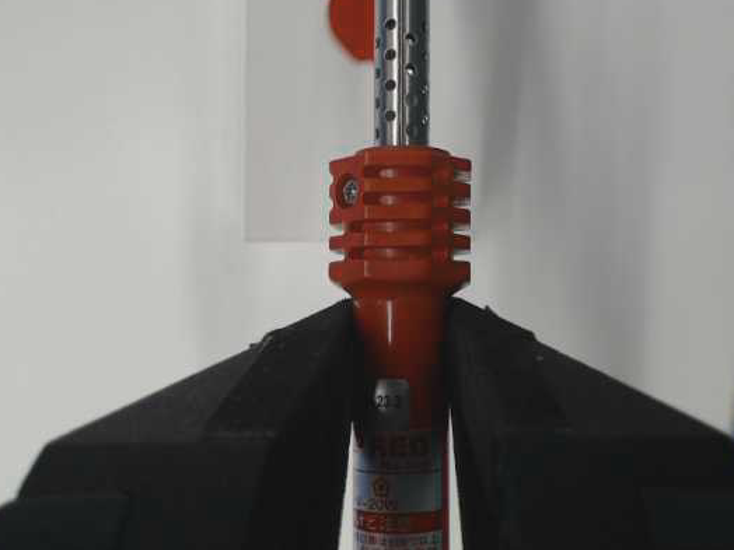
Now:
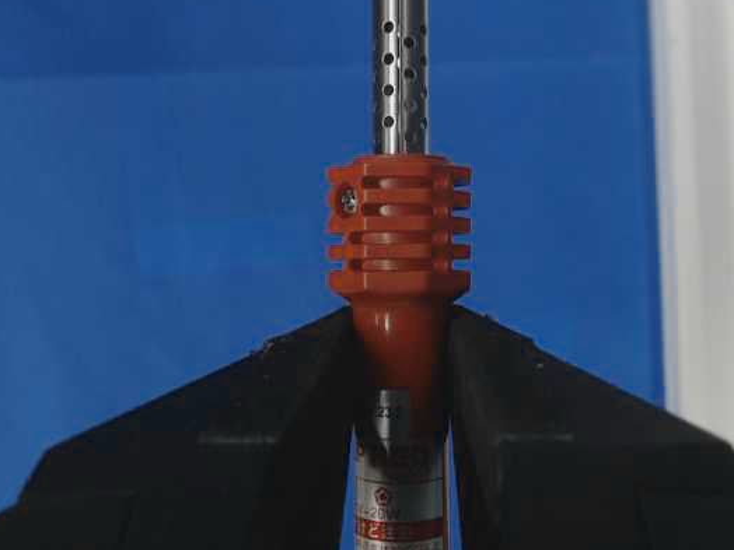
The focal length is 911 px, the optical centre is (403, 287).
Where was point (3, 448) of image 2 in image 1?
out of view
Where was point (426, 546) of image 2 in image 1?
moved
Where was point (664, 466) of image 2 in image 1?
on the gripper
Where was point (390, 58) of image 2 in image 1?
moved
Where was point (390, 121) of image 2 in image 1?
moved
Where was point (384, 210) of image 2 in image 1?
moved
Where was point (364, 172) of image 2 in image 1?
moved
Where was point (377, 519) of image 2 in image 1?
moved
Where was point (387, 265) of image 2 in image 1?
moved
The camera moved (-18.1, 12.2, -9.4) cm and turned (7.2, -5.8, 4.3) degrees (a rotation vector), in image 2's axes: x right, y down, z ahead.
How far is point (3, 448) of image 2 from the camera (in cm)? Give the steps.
Match in image 1: out of view, so can't triangulate
Depth by eye ≈ 31.9 cm
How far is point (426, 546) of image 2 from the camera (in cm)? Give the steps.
Match in image 1: it moved, so can't triangulate
Depth by eye ≈ 14.8 cm
